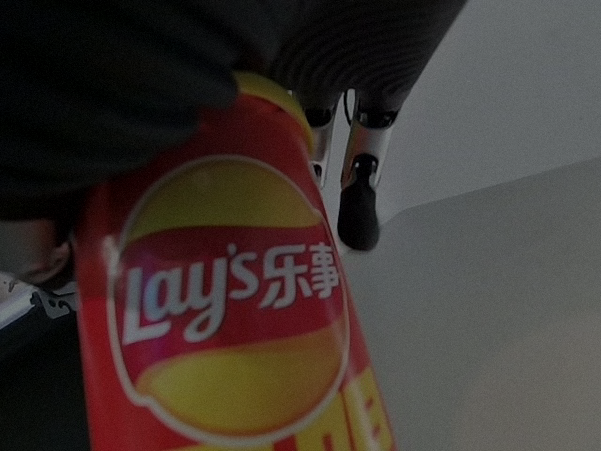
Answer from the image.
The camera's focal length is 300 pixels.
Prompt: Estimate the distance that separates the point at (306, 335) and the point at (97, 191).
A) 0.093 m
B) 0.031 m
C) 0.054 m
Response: C

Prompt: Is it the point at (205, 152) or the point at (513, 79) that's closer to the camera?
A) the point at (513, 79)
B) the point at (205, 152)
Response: B

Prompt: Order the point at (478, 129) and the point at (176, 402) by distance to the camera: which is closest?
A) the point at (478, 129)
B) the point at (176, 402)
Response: B

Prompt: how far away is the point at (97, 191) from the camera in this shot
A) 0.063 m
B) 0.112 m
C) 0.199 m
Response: A

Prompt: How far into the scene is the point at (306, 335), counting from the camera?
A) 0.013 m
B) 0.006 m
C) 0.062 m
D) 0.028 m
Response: C

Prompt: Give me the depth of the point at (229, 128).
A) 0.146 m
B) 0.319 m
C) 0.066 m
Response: C

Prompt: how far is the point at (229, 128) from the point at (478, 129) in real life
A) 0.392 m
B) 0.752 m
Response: B

